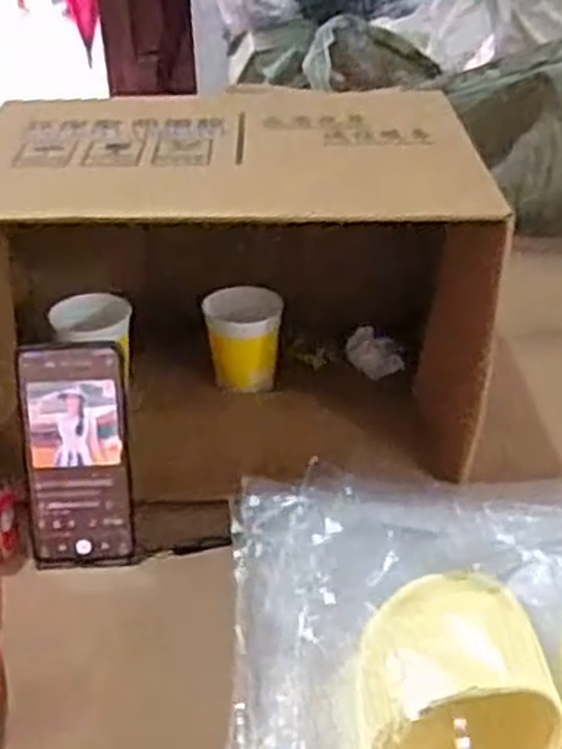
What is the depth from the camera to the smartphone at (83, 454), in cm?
68.8
